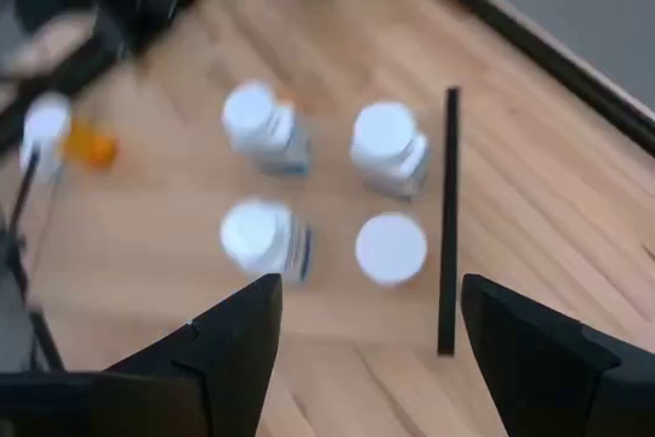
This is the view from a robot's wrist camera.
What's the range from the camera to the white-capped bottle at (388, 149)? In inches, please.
Its depth is about 9.9 inches.
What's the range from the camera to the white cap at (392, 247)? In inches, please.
Its depth is about 9.9 inches.
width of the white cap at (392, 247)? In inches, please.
1.7 inches or so.
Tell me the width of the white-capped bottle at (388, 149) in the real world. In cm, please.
It's about 5.5 centimeters across.
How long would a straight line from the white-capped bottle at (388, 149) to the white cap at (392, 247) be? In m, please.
About 0.062 meters apart.
